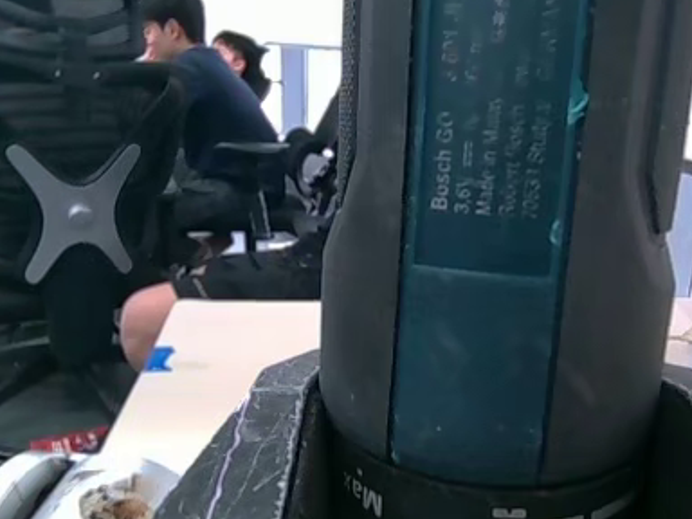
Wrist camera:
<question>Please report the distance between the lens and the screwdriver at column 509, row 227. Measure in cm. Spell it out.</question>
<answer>Six centimetres.</answer>
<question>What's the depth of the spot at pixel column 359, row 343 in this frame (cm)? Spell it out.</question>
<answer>Seven centimetres.</answer>
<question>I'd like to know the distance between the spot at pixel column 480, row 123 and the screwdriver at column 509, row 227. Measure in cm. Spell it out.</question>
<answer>One centimetre.</answer>
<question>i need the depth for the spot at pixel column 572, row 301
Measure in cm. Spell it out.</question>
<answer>Six centimetres.</answer>
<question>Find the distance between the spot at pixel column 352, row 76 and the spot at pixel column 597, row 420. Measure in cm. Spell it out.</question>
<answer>Four centimetres.</answer>
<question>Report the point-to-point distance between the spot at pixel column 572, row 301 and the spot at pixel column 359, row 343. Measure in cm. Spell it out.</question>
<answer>Two centimetres.</answer>
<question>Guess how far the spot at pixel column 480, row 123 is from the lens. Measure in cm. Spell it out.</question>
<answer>Six centimetres.</answer>
